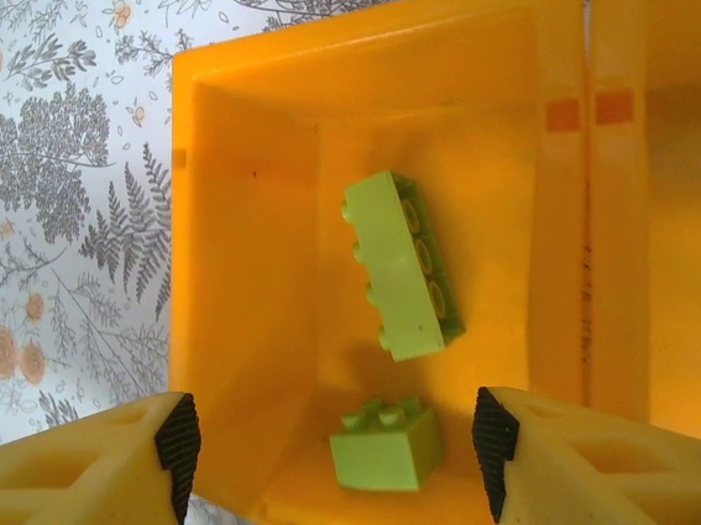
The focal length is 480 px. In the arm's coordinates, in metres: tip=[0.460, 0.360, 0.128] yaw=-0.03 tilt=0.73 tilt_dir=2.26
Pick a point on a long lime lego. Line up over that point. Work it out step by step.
Long lime lego: at (401, 266)
Going straight down, the gripper lands at: (468, 343)
Gap right in the image: about -0.015 m
Gap up in the image: about 0.029 m
Image right, in the arm's axes = (cos(yaw), sin(yaw)) = (cos(-0.03), sin(-0.03)) = (1.000, -0.030)
Image up, in the arm's axes = (-sin(yaw), cos(yaw)) = (0.030, 1.000)
Move = gap right * image right + gap up * image up = -0.015 * (1.000, -0.030) + 0.029 * (0.030, 1.000) = (-0.014, 0.029) m
Goal = tip + move = (0.460, 0.360) + (-0.014, 0.029) = (0.446, 0.389) m
Length of the move = sqrt((-0.014)^2 + 0.029^2) = 0.032 m
Lined up to begin with (within 0.02 m)? 0.032 >= 0.02, so no
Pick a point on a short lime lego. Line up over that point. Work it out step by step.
Short lime lego: at (386, 449)
Going straight down, the gripper lands at: (468, 343)
Gap right in the image: about -0.023 m
Gap up in the image: about -0.034 m
Image right, in the arm's axes = (cos(yaw), sin(yaw)) = (cos(-0.03), sin(-0.03)) = (1.000, -0.030)
Image up, in the arm's axes = (-sin(yaw), cos(yaw)) = (0.030, 1.000)
Move = gap right * image right + gap up * image up = -0.023 * (1.000, -0.030) + (-0.034) * (0.030, 1.000) = (-0.024, -0.033) m
Goal = tip + move = (0.460, 0.360) + (-0.024, -0.033) = (0.436, 0.327) m
Length of the move = sqrt((-0.024)^2 + (-0.033)^2) = 0.041 m
Lined up to begin with (within 0.02 m)? 0.041 >= 0.02, so no
